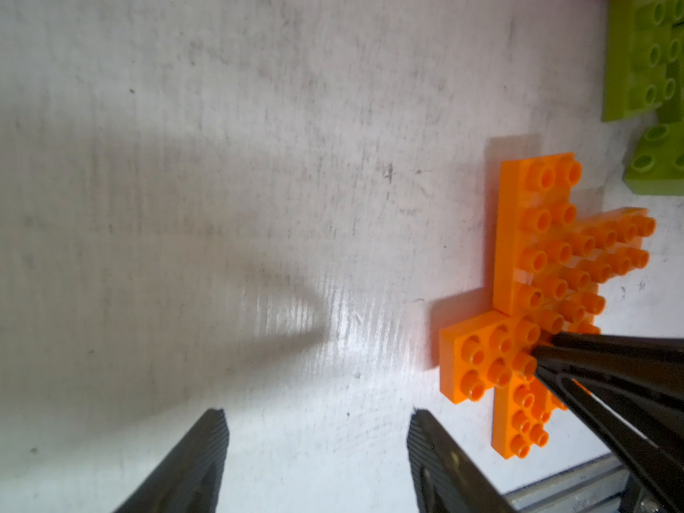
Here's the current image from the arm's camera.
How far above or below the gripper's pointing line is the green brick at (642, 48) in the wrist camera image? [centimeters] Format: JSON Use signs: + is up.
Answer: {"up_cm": 10.9}
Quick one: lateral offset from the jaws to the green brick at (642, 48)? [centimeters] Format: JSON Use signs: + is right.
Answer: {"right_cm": 15.1}
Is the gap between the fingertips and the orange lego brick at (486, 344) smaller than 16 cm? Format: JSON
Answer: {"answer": true}
